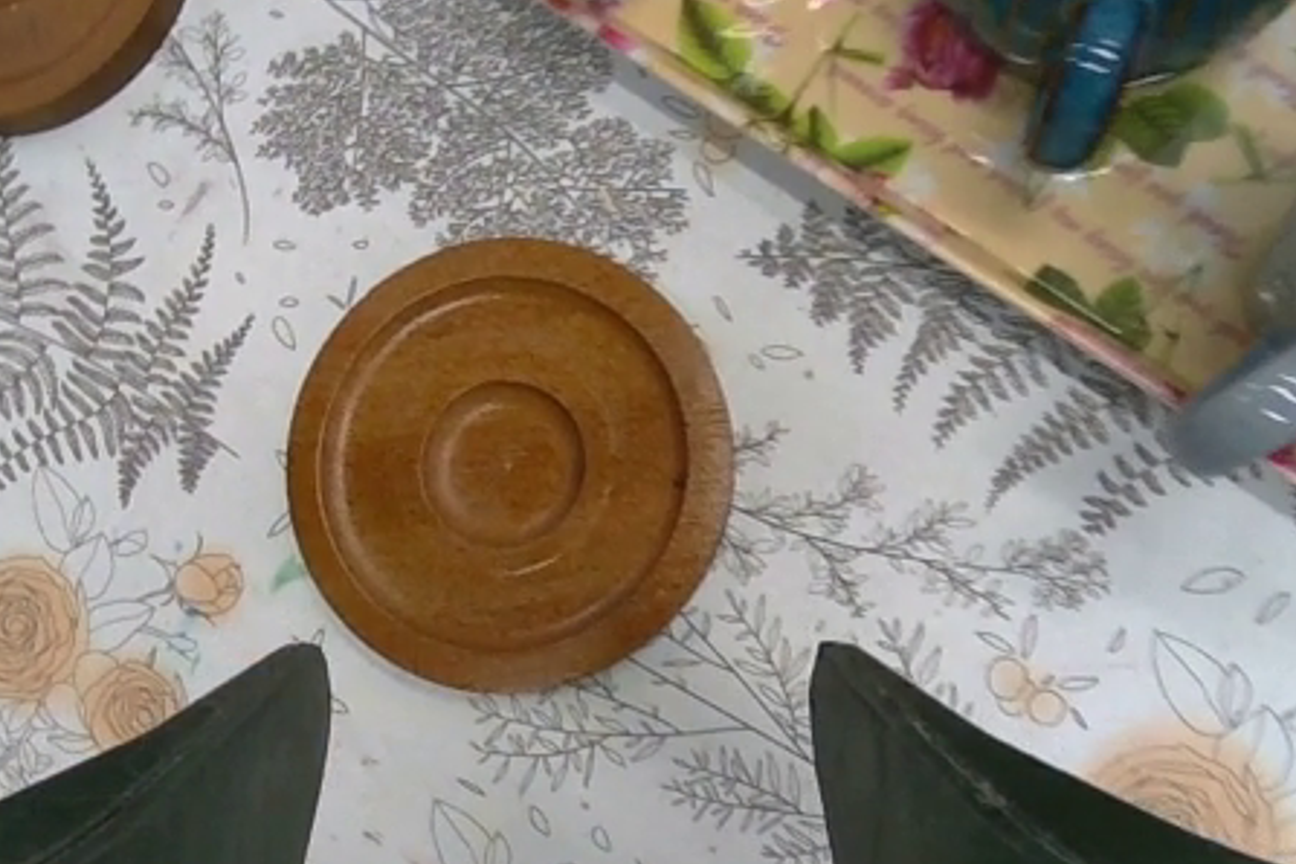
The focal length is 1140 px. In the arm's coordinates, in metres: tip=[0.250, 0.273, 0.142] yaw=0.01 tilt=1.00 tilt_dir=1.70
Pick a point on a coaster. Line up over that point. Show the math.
Coaster: pixel (508, 447)
Where the gripper would land: (676, 667)
Error right in the image ≈ -0.039 m
Error up in the image ≈ 0.052 m
Image right, in the arm's axes = (cos(yaw), sin(yaw)) = (cos(0.01), sin(0.01)) = (1.000, 0.010)
Image up, in the arm's axes = (-sin(yaw), cos(yaw)) = (-0.010, 1.000)
Move = error right · image right + error up · image up = -0.039 · (1.000, 0.010) + 0.052 · (-0.010, 1.000) = (-0.040, 0.052) m
New position = tip + move = (0.250, 0.273) + (-0.040, 0.052) = (0.210, 0.325) m
Length of the move = √((-0.040)² + 0.052²) = 0.066 m
Lined up before moving (within 0.02 m)? 0.066 ≥ 0.02, so no
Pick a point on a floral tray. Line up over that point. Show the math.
Floral tray: pixel (798, 21)
Where the gripper would land: (676, 667)
Error right in the image ≈ 0.034 m
Error up in the image ≈ 0.155 m
Image right, in the arm's axes = (cos(yaw), sin(yaw)) = (cos(0.01), sin(0.01)) = (1.000, 0.010)
Image up, in the arm's axes = (-sin(yaw), cos(yaw)) = (-0.010, 1.000)
Move = error right · image right + error up · image up = 0.034 · (1.000, 0.010) + 0.155 · (-0.010, 1.000) = (0.032, 0.155) m
New position = tip + move = (0.250, 0.273) + (0.032, 0.155) = (0.282, 0.428) m
Length of the move = √(0.032² + 0.155²) = 0.158 m
Lined up before moving (within 0.02 m)? 0.158 ≥ 0.02, so no
